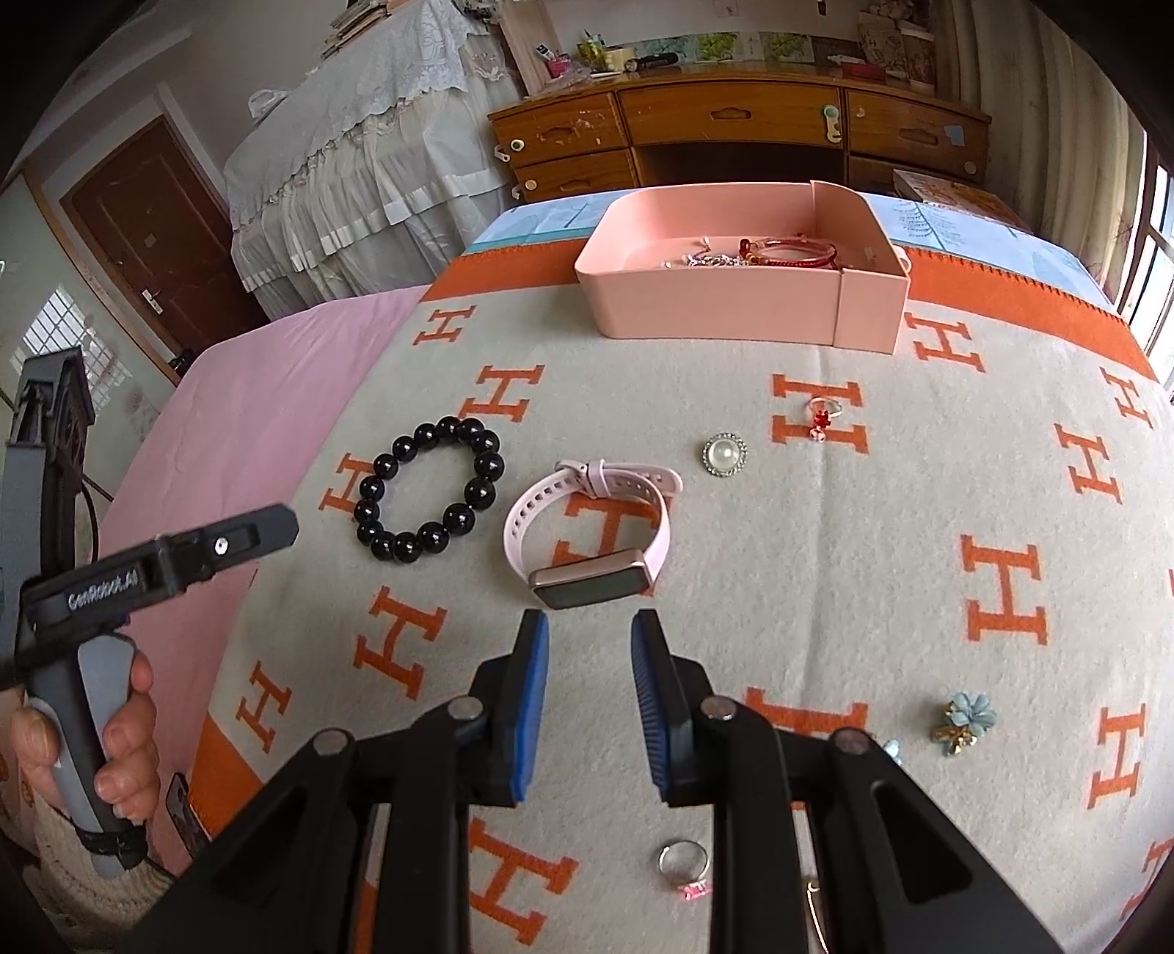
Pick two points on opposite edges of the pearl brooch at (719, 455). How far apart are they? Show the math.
Actual size ≈ 2.0 cm
Opposite edges: (701, 455), (746, 455)
Size in the image = 746 − 701 = 45 px
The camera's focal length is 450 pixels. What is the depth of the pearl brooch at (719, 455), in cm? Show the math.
Distance = focal length × actual size ÷ size in the image = 450 × 2.0 ÷ 45 = 20.0 cm
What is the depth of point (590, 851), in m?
0.123
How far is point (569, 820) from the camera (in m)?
0.131
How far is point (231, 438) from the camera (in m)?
0.657
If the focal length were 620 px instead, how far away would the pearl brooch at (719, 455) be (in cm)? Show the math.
Distance = focal length × actual size ÷ size in the image = 620 × 2.0 ÷ 45 = 27.6 cm
